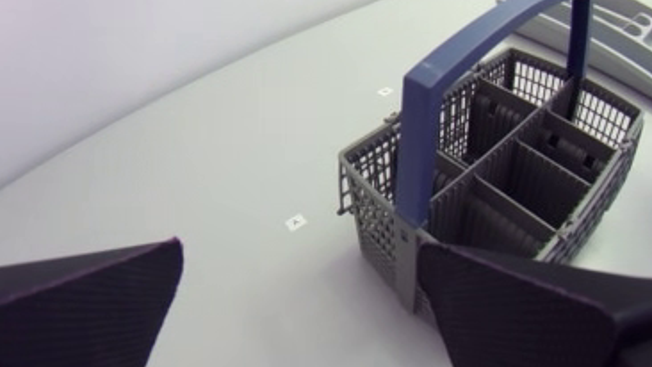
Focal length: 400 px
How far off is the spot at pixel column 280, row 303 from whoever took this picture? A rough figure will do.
Roughly 13 inches from the viewpoint.

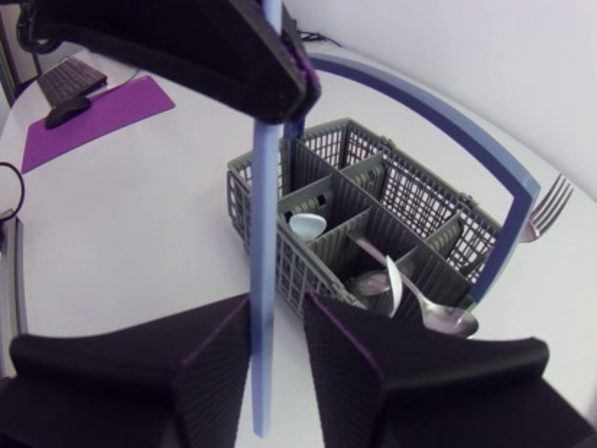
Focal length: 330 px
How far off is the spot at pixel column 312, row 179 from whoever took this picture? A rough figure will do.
Roughly 12 inches from the viewpoint.

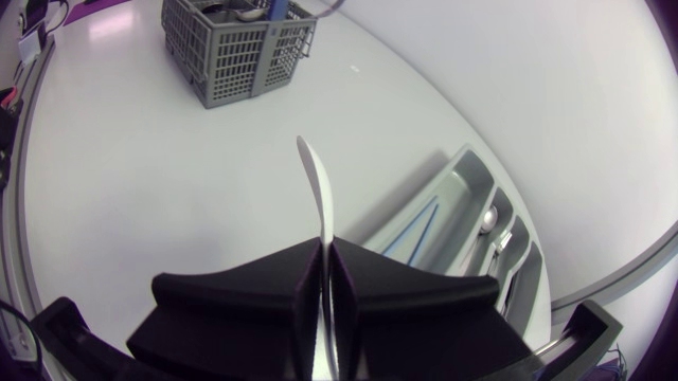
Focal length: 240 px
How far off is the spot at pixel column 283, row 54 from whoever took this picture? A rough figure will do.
Roughly 11 inches from the viewpoint.

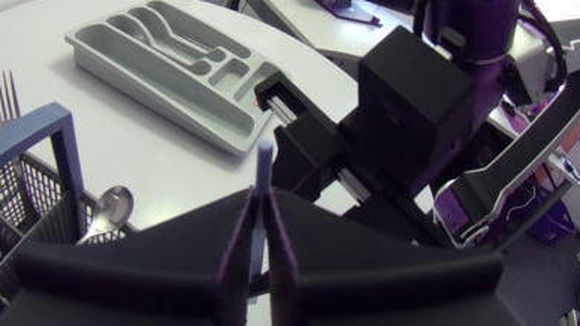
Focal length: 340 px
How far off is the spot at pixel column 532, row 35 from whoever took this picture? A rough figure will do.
Roughly 6 inches from the viewpoint.

